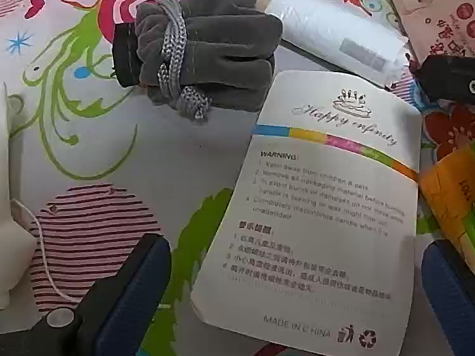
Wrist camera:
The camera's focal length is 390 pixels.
Since the white printed pouch seen at (328, 207) won't move, the grey drawstring pouch seen at (201, 55) must go to the right in the image to meet it.
The way the grey drawstring pouch seen at (201, 55) must go, vertically in the frame, to land at the white printed pouch seen at (328, 207) is down.
